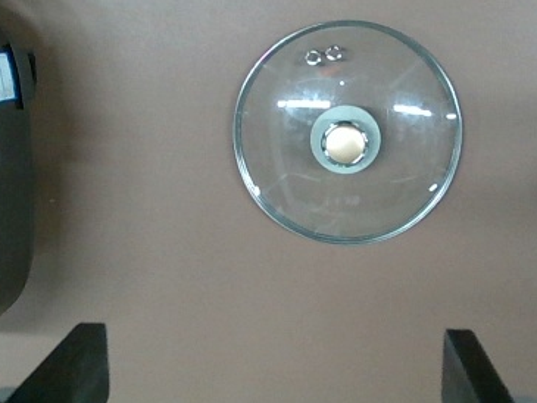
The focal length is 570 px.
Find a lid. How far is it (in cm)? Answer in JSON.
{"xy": [347, 131], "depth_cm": 54.9}
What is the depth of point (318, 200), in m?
0.622
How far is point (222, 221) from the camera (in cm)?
63.2
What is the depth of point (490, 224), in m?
0.617
